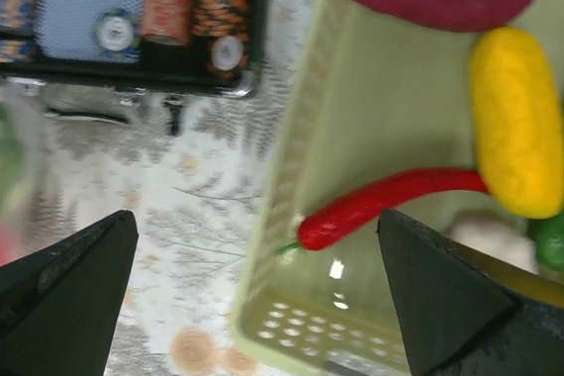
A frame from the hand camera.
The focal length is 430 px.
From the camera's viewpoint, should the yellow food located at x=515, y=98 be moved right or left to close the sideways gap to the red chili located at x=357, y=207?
Left.
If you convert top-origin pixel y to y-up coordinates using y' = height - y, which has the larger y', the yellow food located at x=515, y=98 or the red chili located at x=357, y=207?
The yellow food.
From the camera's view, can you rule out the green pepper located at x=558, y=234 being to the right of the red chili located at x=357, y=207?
No.
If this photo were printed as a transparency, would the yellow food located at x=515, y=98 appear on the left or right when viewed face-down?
Left.
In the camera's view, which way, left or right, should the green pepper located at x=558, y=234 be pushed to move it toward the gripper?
Left.
